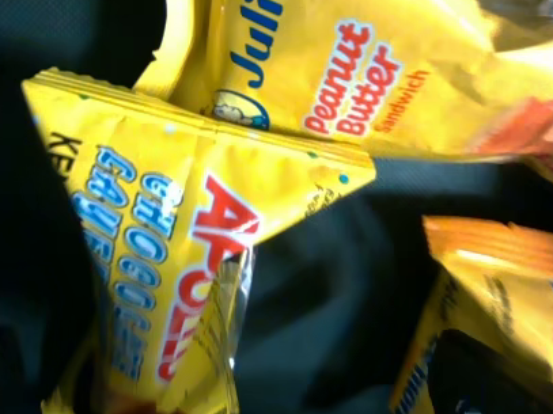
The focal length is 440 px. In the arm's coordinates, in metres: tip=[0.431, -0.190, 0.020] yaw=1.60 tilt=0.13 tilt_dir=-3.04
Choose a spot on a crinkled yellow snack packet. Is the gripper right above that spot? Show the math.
Crinkled yellow snack packet: at (351, 52)
Spot straight below the gripper: (221, 292)
Offset right in the image ≈ 0.018 m
Offset up in the image ≈ 0.063 m
Image right, in the arm's axes = (cos(yaw), sin(yaw)) = (cos(1.60), sin(1.60)) = (-0.029, 1.000)
Image up, in the arm's axes = (-sin(yaw), cos(yaw)) = (-1.000, -0.029)
Move = offset right × image right + offset up × image up = 0.018 × (-0.029, 1.000) + 0.063 × (-1.000, -0.029) = (-0.064, 0.016) m
Goal = tip + move = (0.431, -0.190) + (-0.064, 0.016) = (0.367, -0.174) m
Length of the move = √((-0.064)² + 0.016²) = 0.066 m
Lined up (within 0.02 m)? 0.066 ≥ 0.02, so no
